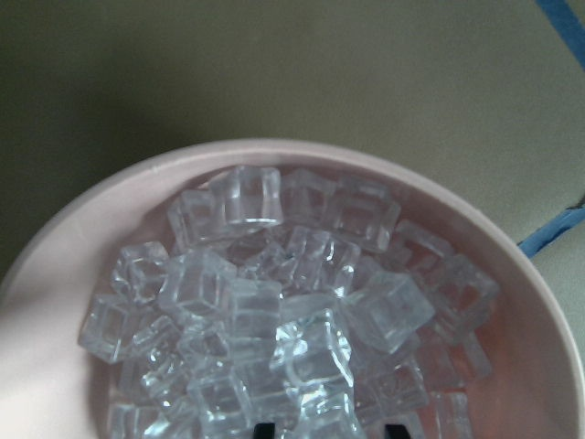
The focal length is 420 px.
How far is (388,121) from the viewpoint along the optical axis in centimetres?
21.0

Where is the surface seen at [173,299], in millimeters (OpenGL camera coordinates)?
(-47, -32, -165)

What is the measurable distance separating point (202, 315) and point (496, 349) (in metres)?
0.119

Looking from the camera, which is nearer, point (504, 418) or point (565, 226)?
point (504, 418)

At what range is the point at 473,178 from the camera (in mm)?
213

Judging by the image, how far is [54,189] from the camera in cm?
22.6

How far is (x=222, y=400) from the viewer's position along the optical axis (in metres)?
0.172

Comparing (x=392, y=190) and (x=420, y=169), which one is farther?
(x=420, y=169)

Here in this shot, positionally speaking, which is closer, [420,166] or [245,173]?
[245,173]

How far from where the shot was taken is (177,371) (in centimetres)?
18.2

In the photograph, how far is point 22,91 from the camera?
0.707 feet

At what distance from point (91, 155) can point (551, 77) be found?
23.2cm

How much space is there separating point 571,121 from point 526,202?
0.144ft

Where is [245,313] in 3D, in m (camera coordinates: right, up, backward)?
(-0.019, -0.037, -0.163)

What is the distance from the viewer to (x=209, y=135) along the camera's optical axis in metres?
0.216

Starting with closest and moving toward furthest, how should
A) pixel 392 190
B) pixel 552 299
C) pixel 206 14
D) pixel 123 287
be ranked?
pixel 552 299 < pixel 392 190 < pixel 123 287 < pixel 206 14

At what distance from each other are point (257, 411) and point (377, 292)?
69 mm

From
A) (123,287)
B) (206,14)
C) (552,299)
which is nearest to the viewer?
(552,299)

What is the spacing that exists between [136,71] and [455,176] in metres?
0.168

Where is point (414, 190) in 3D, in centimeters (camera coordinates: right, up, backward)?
(3.5, 0.8, -12.1)

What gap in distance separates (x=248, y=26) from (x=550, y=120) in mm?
154

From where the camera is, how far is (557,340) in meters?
0.128

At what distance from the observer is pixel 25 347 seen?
15.4 cm
